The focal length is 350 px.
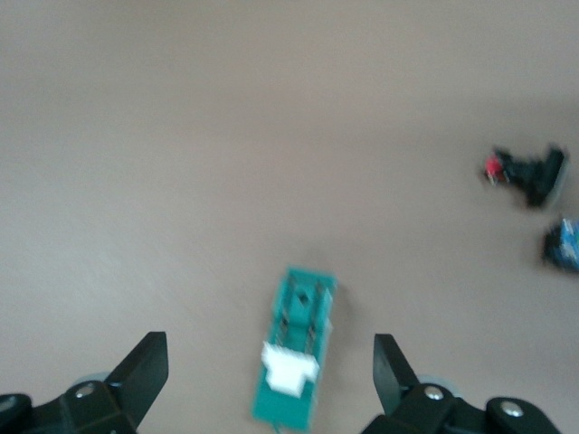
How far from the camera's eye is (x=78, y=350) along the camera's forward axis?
311 mm

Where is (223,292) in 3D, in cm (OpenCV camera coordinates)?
(-6.3, 6.6, 32.2)

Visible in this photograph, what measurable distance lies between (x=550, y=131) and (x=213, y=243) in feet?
1.194

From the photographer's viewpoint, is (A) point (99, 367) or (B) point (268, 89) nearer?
(A) point (99, 367)

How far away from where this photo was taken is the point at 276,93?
0.414 m

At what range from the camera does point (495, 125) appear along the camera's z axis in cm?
37.0

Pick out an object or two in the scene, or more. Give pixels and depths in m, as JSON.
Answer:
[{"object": "load switch", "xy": [298, 334], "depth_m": 0.266}]

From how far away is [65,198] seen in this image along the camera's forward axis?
1.240ft

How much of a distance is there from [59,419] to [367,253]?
0.266m

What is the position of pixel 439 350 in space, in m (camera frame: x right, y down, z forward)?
(0.121, 0.107, 0.287)

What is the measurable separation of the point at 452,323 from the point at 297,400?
145mm

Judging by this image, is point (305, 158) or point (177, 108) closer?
point (305, 158)

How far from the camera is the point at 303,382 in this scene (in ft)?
0.846

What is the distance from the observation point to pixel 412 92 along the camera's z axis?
398mm

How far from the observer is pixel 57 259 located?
349 millimetres

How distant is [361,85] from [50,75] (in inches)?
15.93

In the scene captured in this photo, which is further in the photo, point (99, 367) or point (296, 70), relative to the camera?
point (296, 70)

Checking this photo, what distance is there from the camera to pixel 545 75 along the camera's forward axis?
1.286 feet
